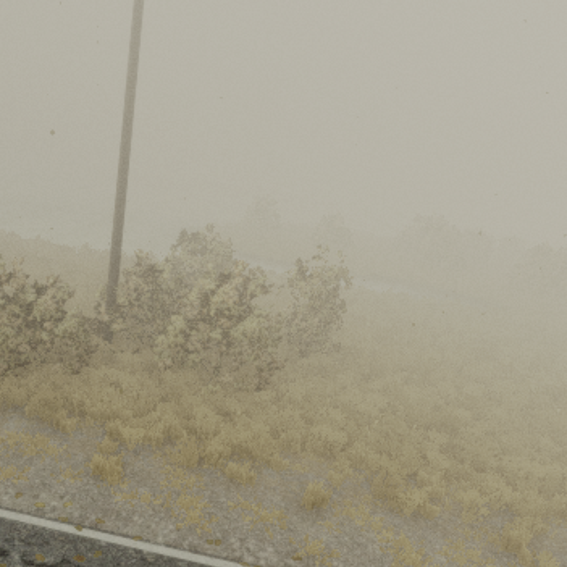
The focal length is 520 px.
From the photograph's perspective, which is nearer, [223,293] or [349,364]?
[223,293]

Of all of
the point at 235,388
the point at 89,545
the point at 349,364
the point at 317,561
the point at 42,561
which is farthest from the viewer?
the point at 349,364

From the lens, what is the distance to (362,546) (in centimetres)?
757

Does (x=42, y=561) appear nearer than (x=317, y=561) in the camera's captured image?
Yes

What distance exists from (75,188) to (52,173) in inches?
786

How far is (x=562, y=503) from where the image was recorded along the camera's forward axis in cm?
952

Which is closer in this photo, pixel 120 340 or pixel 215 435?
pixel 215 435

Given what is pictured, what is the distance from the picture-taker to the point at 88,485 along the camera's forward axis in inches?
300

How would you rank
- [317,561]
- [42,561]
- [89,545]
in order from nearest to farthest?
[42,561]
[89,545]
[317,561]

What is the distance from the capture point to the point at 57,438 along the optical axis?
345 inches

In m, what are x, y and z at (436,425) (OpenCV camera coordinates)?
(3.36, 3.22, 11.83)

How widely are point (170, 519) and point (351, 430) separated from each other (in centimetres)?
471

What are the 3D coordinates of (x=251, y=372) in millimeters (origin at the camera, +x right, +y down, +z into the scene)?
(-838, 2272, 12929)

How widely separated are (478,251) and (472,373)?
2236cm

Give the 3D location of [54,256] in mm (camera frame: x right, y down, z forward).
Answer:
(-9873, -1190, 21490)

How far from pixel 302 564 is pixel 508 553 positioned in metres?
3.46

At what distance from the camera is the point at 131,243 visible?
3096cm

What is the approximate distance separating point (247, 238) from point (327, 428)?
24.6 metres

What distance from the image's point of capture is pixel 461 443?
453 inches

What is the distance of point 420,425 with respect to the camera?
39.4ft
